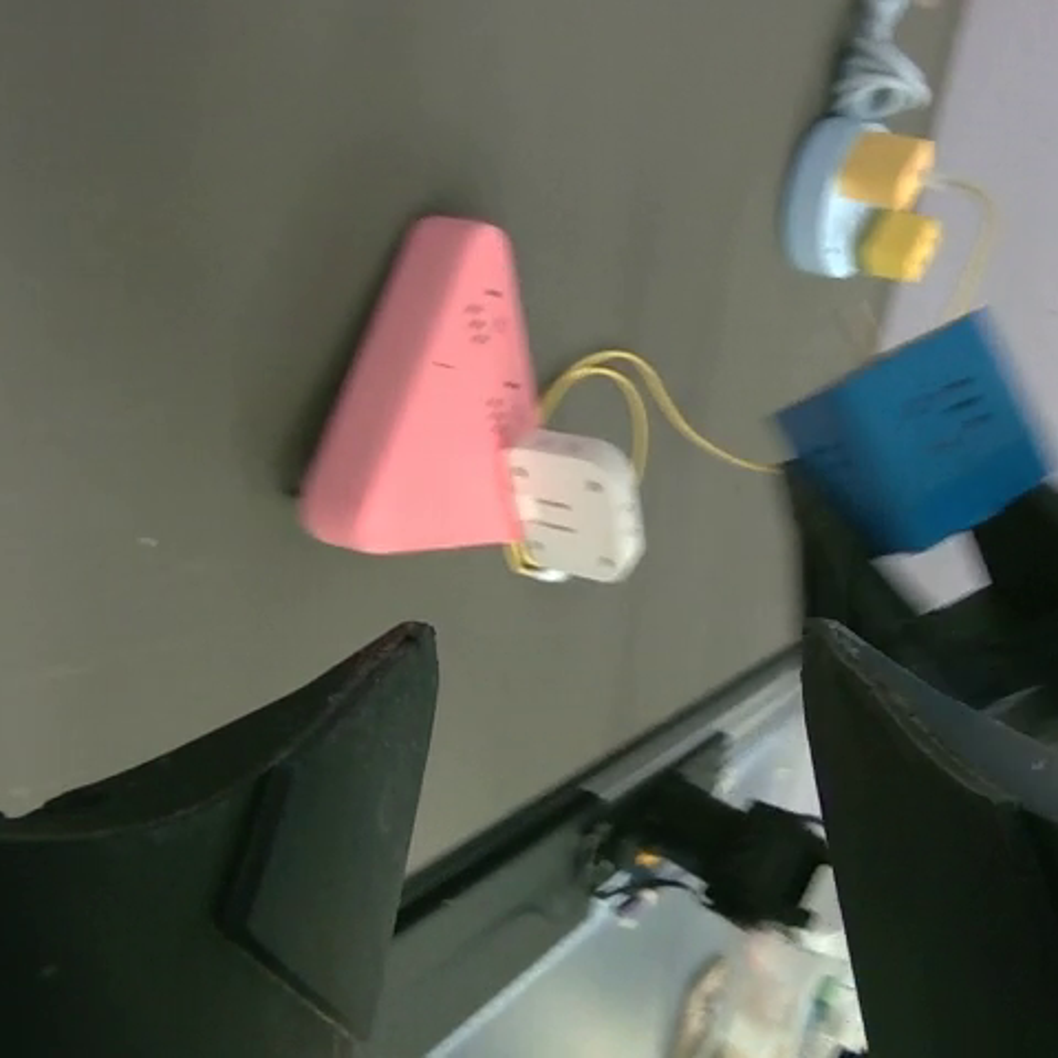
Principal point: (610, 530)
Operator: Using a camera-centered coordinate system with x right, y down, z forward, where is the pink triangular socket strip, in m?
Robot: (-0.076, -0.021, 0.320)
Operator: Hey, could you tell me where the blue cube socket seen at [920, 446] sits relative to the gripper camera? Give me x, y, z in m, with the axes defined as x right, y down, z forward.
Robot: (0.094, -0.026, 0.262)
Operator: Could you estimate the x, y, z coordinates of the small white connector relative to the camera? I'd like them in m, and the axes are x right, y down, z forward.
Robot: (-0.016, -0.019, 0.356)
